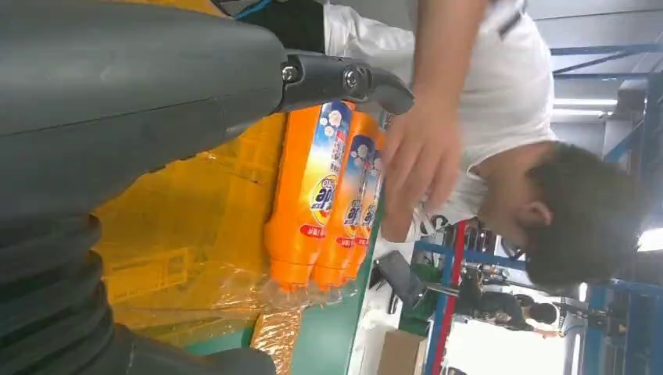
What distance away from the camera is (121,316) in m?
0.265

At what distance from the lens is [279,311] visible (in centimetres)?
48.5

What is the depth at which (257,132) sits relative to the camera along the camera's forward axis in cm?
37.9

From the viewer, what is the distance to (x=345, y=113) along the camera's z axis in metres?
0.423

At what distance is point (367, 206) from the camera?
53.0cm

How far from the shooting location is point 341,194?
460 mm
